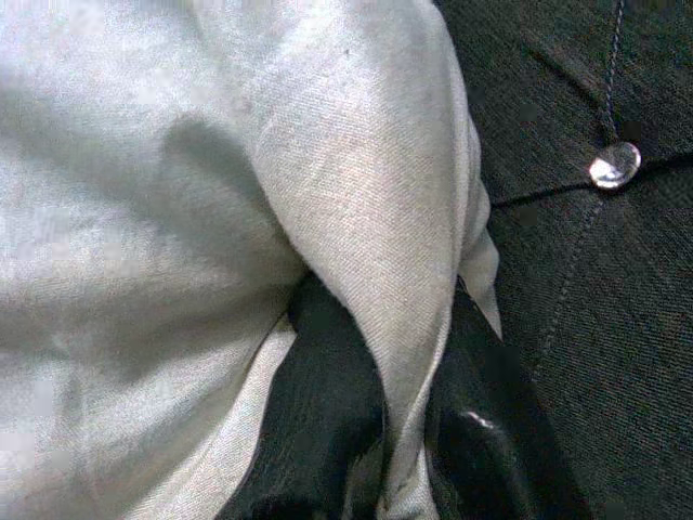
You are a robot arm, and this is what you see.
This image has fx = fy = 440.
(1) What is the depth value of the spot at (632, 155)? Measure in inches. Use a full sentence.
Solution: The distance from the camera to the spot at (632, 155) is 5.8in.
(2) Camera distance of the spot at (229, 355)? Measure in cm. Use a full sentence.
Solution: The spot at (229, 355) lies at roughly 8.4cm from the camera.
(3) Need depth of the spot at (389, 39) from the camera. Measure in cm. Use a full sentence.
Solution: The spot at (389, 39) lies at roughly 6.5cm from the camera.
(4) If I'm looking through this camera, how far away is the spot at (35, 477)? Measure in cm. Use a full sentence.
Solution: In camera coordinates, the spot at (35, 477) has a depth of 8.0cm.
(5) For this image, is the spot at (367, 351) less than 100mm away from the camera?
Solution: yes
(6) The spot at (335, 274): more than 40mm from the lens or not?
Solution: yes
